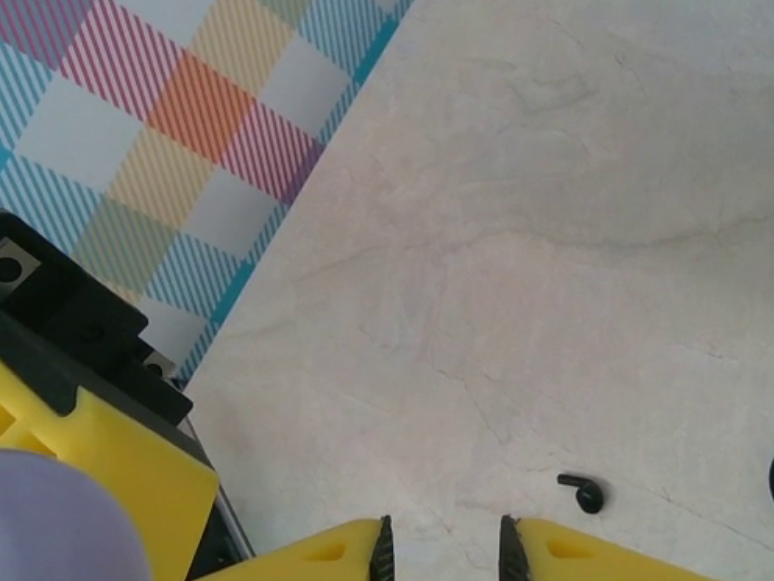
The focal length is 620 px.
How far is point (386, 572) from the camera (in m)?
0.085
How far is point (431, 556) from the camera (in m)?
0.403
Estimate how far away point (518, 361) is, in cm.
41.2
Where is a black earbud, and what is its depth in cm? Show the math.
Position in the image: (590, 497)
Endpoints: (570, 473), (600, 508)
Apparent span = sqrt((600 - 570)^2 + (508 - 473)^2) = 46 px
Real span: about 2.5 cm
Depth = focal length * real span / apparent span = 620 * 2.5 / 46 = 33.7 cm
